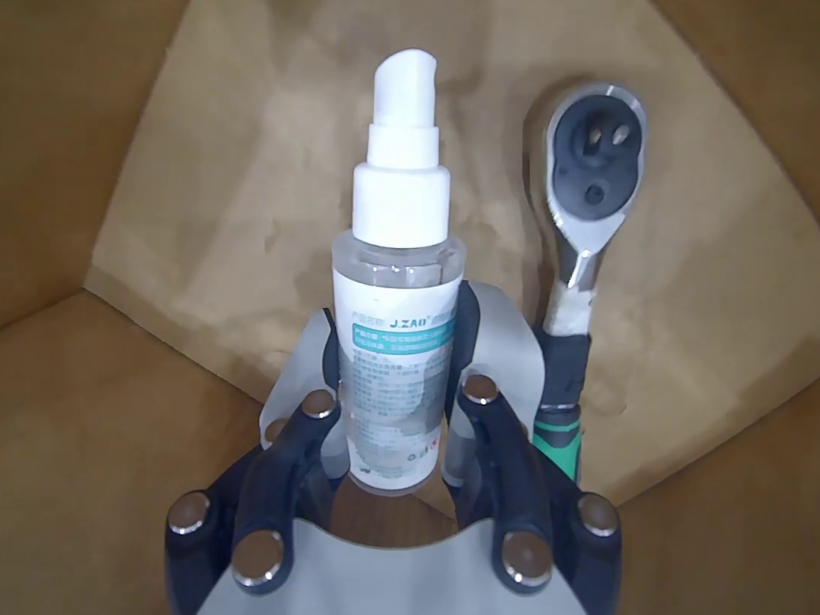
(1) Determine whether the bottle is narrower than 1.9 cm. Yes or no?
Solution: no
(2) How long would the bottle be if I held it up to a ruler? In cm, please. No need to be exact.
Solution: roughly 13 cm
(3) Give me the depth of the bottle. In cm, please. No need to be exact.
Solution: roughly 9 cm
